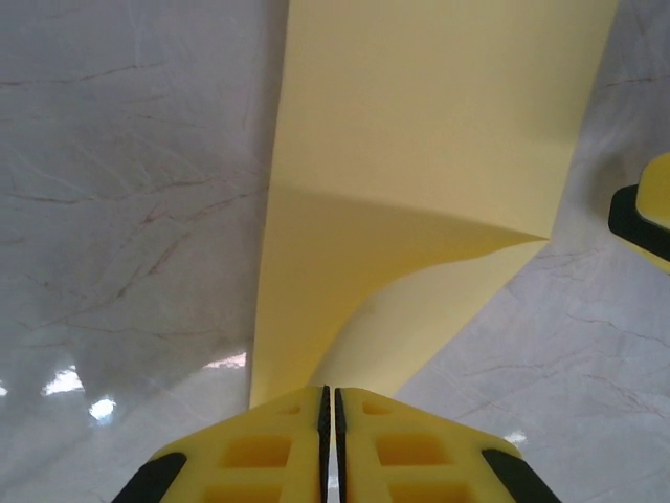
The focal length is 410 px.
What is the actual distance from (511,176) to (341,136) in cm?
6.1

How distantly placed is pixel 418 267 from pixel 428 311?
0.02m

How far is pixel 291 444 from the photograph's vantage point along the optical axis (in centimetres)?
6.6

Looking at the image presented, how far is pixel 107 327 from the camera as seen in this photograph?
0.318 ft

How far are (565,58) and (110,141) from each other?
0.442ft

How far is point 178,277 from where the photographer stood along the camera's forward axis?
0.10 m

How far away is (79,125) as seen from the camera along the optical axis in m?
0.09

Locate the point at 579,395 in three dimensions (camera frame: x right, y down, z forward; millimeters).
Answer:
(107, 61, 174)

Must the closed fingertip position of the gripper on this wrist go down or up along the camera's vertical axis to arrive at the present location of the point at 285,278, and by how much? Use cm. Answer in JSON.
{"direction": "up", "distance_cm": 2.8}

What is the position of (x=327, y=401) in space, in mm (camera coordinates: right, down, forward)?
(0, 29, 81)

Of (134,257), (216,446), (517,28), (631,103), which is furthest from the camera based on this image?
(631,103)

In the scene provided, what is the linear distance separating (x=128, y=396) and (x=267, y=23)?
0.10 meters

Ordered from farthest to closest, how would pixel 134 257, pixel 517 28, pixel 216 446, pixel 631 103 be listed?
pixel 631 103 → pixel 517 28 → pixel 134 257 → pixel 216 446

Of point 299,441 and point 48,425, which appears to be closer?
point 299,441

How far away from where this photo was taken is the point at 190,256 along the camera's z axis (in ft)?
0.33

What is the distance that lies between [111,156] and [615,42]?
0.16 meters

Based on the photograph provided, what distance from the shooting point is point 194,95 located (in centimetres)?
9.2

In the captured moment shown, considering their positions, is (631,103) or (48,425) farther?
(631,103)

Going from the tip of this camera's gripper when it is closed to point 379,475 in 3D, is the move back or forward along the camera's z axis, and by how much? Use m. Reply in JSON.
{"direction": "back", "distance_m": 0.035}

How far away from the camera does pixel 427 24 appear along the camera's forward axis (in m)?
0.11

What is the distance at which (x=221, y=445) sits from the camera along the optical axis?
6.6 centimetres

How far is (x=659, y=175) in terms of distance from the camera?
0.10m

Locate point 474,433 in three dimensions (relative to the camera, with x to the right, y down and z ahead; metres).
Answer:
(0.024, 0.030, 0.068)

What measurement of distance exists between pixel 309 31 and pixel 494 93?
0.06 metres

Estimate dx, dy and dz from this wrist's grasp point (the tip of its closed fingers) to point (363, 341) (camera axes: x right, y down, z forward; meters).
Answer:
(0.010, -0.008, 0.034)

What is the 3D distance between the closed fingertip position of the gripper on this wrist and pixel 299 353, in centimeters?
2.9

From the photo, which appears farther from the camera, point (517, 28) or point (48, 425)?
point (517, 28)
